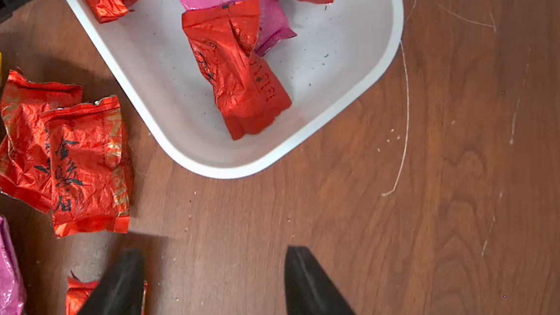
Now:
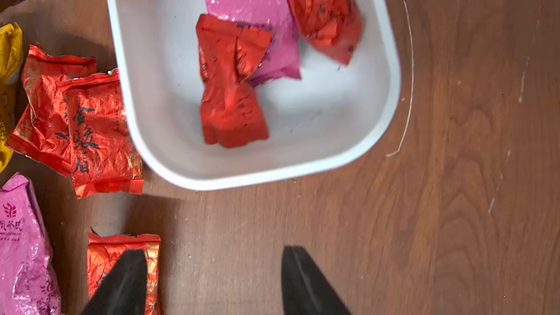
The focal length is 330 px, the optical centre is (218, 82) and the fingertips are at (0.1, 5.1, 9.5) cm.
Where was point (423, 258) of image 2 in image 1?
[417, 301]
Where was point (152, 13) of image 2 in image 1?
[131, 38]
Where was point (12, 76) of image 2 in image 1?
out of view
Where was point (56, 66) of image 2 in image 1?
[38, 93]
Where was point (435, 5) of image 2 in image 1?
[430, 44]
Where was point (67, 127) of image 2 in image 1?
[49, 160]
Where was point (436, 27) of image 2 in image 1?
[431, 66]
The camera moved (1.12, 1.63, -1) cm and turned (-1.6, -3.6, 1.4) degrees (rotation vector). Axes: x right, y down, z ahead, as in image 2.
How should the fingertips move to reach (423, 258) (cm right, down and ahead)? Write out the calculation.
Match in image 1: (417, 301)
Lens distortion: small
Without the rotation = (417, 301) rotated by (1.6, 3.6, -1.4) degrees = (448, 291)
Shift in y = 291 − 258 = 33 px
Pixels from centre = 291 − 82 = 209 px
Depth = (focal length × move down − pixels from centre × move ahead) / shift = (330 × 1.63 − 209 × (-1)) / 33 = (537.9 − (-209)) / 33 = 746.9 / 33 = 22.6 cm
Right of the camera ≈ 14.1 cm
Down from the camera ≈ 11.3 cm
Offset = (right, down, depth) − fingertips = (14.1, 11.3, 22.6) − (0.1, 5.1, 9.5) = (14.0, 6.2, 13.1) cm
Between the fingers? no
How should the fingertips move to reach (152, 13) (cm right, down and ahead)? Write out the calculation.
Match in image 1: (131, 38)
Lens distortion: small, but non-square pixels can throw off triangulation
Depth by eye ≈ 26.9 cm
Right of the camera ≈ -5.3 cm
Down from the camera ≈ -5.3 cm
Offset = (right, down, depth) − fingertips = (-5.3, -5.3, 26.9) − (0.1, 5.1, 9.5) = (-5.4, -10.4, 17.4) cm
Between the fingers? no
